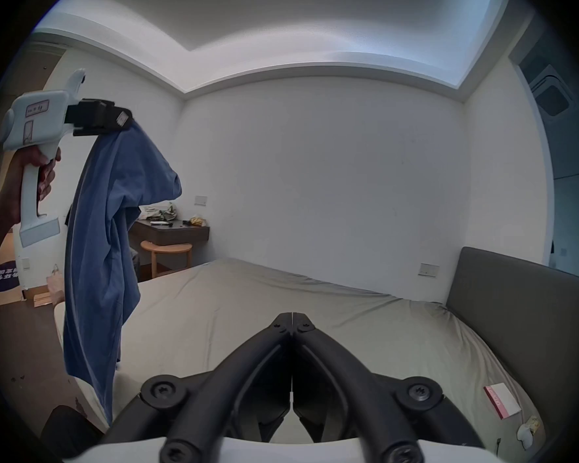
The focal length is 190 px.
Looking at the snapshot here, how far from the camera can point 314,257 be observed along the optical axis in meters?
1.457

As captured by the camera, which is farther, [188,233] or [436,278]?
[188,233]

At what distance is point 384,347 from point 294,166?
1.391 metres

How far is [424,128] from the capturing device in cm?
111.9

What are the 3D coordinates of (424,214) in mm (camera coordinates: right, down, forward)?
(1027, -134, 1178)

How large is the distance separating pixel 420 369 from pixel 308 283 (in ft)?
3.154

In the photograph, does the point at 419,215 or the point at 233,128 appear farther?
the point at 233,128

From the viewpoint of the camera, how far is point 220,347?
55.3 centimetres

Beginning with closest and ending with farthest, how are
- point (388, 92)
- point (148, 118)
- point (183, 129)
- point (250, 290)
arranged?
point (250, 290) → point (388, 92) → point (148, 118) → point (183, 129)

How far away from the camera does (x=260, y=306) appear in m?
0.910

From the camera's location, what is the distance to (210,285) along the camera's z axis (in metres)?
1.033

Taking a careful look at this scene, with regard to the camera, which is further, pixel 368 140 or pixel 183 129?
pixel 183 129

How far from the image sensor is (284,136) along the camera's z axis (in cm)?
149.3

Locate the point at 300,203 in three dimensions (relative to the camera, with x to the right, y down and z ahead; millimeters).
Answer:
(85, -223, 1476)

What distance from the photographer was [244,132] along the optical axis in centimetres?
161.4

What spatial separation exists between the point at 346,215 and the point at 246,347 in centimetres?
138.4

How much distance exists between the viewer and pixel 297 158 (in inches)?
57.73

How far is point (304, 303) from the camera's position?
102.2 centimetres

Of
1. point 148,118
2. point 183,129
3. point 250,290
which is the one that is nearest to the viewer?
point 250,290

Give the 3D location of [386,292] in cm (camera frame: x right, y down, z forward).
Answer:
(76.7, 47.6, 128.8)

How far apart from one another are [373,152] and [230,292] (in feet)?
4.643

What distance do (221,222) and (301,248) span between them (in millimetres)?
822

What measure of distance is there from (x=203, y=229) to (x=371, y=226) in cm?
148.9
